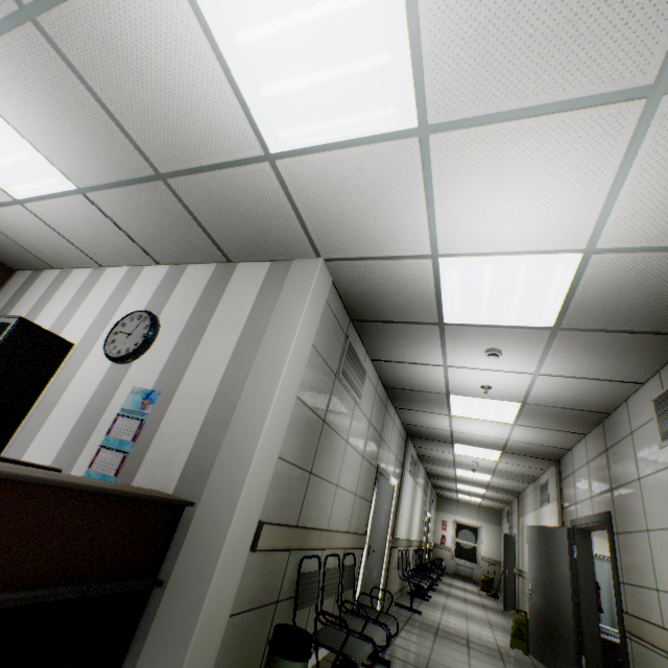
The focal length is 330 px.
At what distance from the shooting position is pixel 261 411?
7.80 feet

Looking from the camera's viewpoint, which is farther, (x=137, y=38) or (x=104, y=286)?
(x=104, y=286)

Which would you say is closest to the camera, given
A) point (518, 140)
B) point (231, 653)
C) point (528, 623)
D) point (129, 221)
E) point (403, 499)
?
point (518, 140)

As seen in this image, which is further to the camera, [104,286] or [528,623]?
[528,623]

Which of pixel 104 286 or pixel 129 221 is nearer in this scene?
pixel 129 221

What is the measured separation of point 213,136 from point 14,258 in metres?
4.33

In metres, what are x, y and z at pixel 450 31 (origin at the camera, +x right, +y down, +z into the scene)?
(0.51, -1.32, 1.46)

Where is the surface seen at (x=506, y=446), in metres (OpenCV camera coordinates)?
(3.44, 2.23, 6.65)

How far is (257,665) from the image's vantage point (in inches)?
95.5

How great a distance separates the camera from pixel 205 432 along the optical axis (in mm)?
2471

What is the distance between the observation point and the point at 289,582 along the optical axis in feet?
9.25

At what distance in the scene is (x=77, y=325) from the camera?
3.72 metres

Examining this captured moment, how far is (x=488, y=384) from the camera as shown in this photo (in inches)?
174

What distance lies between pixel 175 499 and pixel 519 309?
3013 mm

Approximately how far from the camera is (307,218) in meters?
2.62

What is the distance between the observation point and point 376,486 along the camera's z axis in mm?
5277

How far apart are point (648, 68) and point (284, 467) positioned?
9.92 feet

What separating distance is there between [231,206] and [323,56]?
4.43ft

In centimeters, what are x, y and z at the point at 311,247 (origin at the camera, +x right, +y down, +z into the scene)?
(-20, -75, 291)

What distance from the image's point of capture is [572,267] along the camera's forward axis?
2.41 metres

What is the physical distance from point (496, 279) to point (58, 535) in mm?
3124

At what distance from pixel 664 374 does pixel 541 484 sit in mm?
6099

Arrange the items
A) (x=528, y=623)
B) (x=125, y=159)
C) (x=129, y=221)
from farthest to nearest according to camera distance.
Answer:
(x=528, y=623) → (x=129, y=221) → (x=125, y=159)
